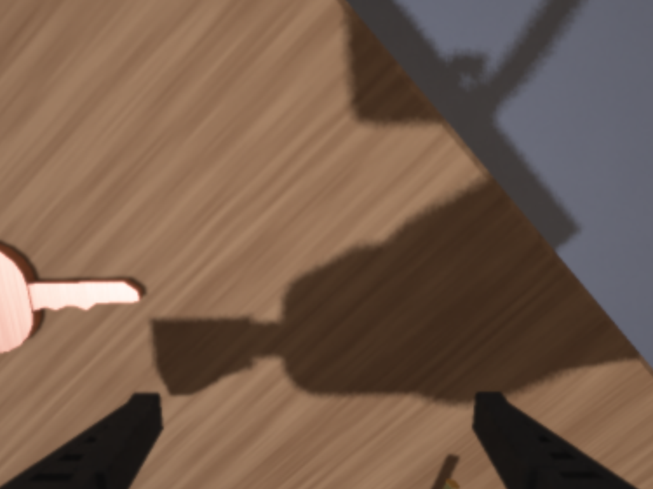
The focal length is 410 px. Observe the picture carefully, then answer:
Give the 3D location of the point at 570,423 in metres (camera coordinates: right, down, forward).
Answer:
(0.069, 0.051, 0.117)

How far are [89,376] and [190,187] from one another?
0.06 meters

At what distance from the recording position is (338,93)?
92mm

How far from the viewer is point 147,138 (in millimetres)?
92

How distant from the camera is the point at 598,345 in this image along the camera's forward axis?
112 millimetres

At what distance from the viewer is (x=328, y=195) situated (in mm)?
97

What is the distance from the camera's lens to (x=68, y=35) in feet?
0.28

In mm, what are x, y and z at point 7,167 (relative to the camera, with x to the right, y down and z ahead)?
(-71, -17, 92)

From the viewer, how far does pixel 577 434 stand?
11.8 centimetres

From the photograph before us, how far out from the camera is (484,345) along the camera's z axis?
110mm

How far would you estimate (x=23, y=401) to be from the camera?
0.349ft

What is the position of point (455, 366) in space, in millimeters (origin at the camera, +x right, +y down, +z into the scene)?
(35, 33, 111)

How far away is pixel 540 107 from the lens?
841mm
